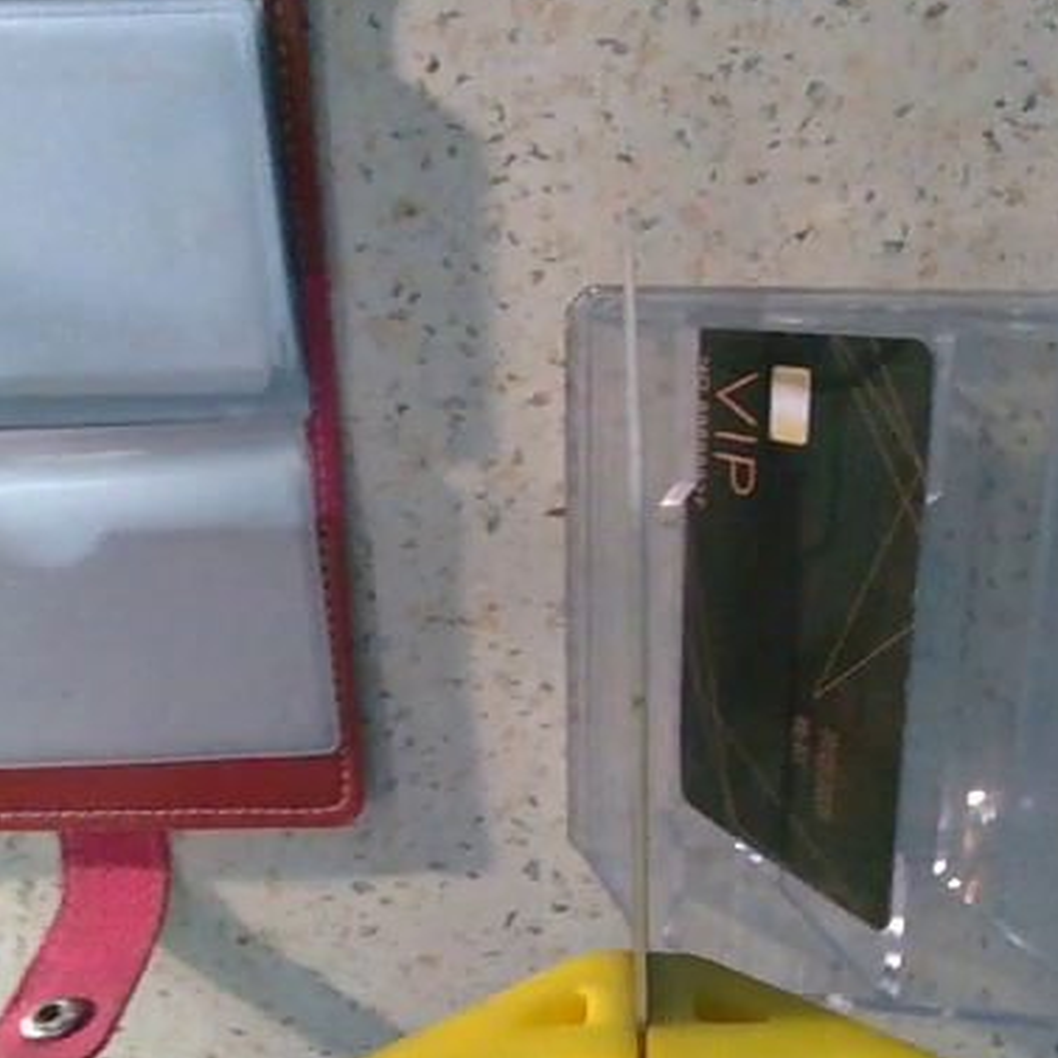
Query: Could you figure out which of the thin card at pixel (638, 478) and the dark card at pixel (806, 618) is farther away? Answer in a sentence.
Result: Seen from the camera, of the thin card at pixel (638, 478) and the dark card at pixel (806, 618) the further one is the thin card.
Query: Longest visible extent of the dark card at pixel (806, 618)? Answer in a sentence.
Result: The estimated length of the dark card at pixel (806, 618) is 8.2 cm.
